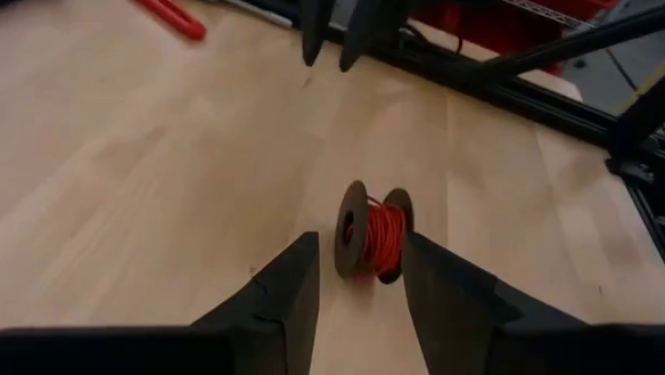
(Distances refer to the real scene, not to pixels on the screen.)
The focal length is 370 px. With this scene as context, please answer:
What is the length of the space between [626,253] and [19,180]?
0.53m

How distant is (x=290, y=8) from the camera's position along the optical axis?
0.49 meters

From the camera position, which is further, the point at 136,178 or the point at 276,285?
the point at 136,178

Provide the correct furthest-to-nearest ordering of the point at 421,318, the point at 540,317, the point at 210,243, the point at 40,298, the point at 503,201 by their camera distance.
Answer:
the point at 503,201, the point at 210,243, the point at 40,298, the point at 421,318, the point at 540,317

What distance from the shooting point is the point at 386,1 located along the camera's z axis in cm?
21.7

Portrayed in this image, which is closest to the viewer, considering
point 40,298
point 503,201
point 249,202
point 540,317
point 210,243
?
point 540,317

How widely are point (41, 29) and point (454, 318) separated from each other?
17.66 inches

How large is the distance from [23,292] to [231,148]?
0.17 m

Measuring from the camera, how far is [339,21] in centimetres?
48.2

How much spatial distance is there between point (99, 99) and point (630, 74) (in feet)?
12.12

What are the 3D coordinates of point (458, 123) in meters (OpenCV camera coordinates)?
(0.151, -0.077, 0.443)

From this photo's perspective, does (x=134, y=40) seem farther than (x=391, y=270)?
Yes

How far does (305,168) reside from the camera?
326 millimetres

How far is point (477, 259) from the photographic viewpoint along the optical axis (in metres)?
0.31

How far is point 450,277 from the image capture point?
2.96 inches

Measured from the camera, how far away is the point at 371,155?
361 millimetres

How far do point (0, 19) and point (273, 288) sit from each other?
443 mm

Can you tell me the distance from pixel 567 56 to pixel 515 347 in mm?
489

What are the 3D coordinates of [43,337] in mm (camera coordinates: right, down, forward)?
(-28, 14, 35)

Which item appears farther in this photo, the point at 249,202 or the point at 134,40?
the point at 134,40

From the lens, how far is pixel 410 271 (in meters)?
0.10

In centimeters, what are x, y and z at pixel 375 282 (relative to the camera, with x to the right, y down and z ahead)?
(3.1, 6.9, 27.0)

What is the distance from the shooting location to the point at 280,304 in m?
0.06
